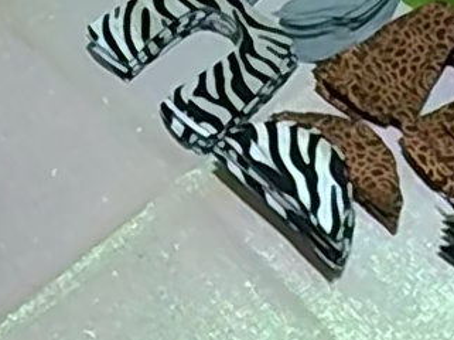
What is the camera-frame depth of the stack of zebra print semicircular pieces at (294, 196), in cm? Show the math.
Opposite edges: (223, 138), (349, 257)
Real span across the line of sight ~ 12.7 cm
Span in pixels = sqrt((349 - 223)**2 + (257 - 138)**2) = 173 px
Focal length ~ 840 px
Distance from the camera = focal length * real span / span in pixels = 840 * 12.7 / 173 = 61.7 cm
